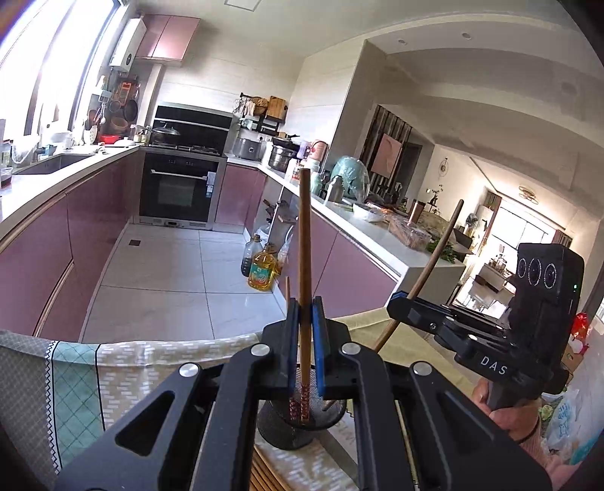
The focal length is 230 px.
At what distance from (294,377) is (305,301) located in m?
0.048

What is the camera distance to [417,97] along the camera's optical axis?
6.974ft

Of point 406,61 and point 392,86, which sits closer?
point 406,61

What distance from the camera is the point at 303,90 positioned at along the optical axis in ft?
7.188

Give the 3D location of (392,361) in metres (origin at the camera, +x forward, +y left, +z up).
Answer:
(0.407, -0.182, -0.238)

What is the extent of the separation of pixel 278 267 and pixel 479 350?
5.399ft

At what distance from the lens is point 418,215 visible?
1.223 meters

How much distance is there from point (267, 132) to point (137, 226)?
1.791m

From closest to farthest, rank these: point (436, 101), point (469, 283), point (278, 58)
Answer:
point (436, 101)
point (278, 58)
point (469, 283)

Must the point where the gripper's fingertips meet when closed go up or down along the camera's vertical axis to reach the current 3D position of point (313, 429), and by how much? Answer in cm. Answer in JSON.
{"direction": "down", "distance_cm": 14.4}

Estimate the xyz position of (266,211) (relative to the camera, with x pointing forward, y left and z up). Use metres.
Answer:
(1.974, 0.316, 0.283)

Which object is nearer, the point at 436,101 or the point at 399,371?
the point at 399,371

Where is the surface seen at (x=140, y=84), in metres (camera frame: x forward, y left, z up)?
(1.580, 1.766, 1.733)

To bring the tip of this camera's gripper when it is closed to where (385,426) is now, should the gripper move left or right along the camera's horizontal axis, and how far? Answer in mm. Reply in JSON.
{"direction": "right", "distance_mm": 21}

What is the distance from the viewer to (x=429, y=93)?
1904 millimetres

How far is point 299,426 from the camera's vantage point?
0.563 feet

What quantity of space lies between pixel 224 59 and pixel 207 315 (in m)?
2.604

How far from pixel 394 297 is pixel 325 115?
197.8cm

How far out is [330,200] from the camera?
1389mm

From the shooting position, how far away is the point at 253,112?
230.2 centimetres

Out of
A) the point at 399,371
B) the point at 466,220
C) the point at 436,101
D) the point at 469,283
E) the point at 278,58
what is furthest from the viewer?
the point at 466,220

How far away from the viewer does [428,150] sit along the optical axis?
384.4 centimetres

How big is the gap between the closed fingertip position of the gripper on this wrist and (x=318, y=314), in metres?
0.029

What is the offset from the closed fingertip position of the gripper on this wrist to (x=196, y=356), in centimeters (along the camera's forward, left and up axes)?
(15.6, 15.7, -12.9)

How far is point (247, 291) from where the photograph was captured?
1644mm

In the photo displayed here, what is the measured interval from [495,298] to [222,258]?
4.729 m

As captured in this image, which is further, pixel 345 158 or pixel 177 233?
pixel 177 233
